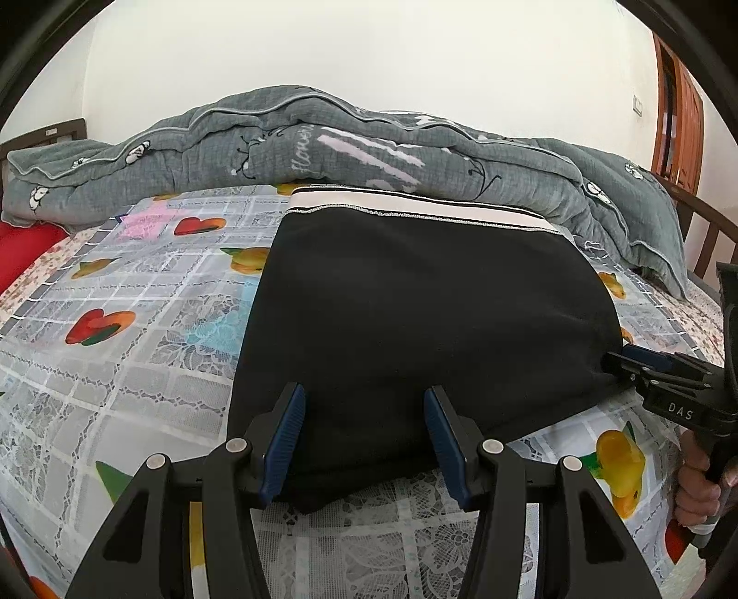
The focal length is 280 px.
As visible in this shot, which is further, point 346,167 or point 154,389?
point 346,167

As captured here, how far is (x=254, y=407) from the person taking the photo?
115mm

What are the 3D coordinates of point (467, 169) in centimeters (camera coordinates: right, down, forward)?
(17.9, -26.2, 41.9)

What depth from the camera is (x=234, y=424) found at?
10.9 cm

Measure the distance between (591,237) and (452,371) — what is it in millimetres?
604

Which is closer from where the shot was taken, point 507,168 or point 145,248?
point 145,248

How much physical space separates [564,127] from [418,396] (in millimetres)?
1008

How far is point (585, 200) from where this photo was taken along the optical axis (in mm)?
444

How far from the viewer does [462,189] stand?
44.0cm

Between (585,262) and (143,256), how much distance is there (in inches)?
19.69

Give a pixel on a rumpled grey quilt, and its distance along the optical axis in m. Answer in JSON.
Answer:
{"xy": [322, 143], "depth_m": 0.386}

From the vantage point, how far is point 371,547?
8.3 centimetres

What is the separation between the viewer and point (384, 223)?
9.30 inches

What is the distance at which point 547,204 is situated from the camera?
454mm

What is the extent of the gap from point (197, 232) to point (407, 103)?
621 millimetres

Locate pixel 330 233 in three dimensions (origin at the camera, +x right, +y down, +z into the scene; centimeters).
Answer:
(-2.8, -7.0, 22.0)

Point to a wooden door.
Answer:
(678, 120)

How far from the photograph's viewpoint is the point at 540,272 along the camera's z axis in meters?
0.207

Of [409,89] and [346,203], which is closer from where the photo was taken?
[346,203]
